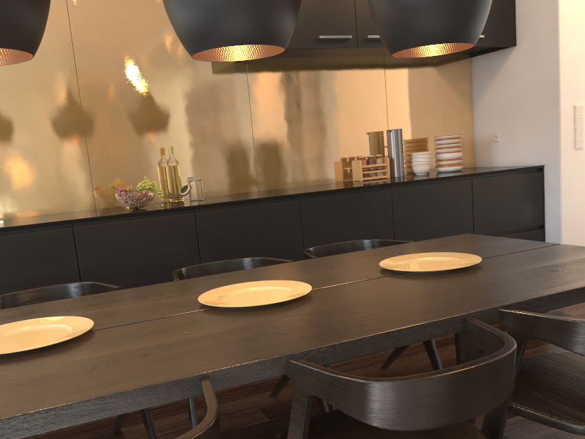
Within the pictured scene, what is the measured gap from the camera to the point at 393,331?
1.47 m

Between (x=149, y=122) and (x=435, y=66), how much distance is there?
7.30 feet

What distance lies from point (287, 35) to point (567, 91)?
10.1 feet

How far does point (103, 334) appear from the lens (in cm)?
165

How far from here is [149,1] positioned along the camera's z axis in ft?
12.8

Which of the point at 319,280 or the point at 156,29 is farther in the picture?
the point at 156,29

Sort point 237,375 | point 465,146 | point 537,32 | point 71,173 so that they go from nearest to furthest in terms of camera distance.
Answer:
point 237,375, point 71,173, point 537,32, point 465,146

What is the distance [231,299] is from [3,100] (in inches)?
93.9

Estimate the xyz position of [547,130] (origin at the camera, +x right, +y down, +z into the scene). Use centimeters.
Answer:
(175, -61, 436)

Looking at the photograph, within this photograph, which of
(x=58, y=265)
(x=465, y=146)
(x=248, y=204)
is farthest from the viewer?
(x=465, y=146)

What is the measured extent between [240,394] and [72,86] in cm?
208

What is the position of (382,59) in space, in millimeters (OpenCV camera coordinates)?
(654, -1156, 4629)

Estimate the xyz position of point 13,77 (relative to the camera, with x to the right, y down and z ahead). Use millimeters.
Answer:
(-1581, -802, 3616)

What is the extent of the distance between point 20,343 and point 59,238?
1.54 meters

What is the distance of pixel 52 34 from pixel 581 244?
12.2 feet

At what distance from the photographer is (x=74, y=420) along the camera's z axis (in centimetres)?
117

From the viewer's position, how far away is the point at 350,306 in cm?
172

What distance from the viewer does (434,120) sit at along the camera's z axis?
4855 mm

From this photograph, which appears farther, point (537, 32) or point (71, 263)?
point (537, 32)

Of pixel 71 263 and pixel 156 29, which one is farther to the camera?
pixel 156 29

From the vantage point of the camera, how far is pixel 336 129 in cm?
450

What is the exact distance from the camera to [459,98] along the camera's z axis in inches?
194

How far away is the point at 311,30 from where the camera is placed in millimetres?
3858
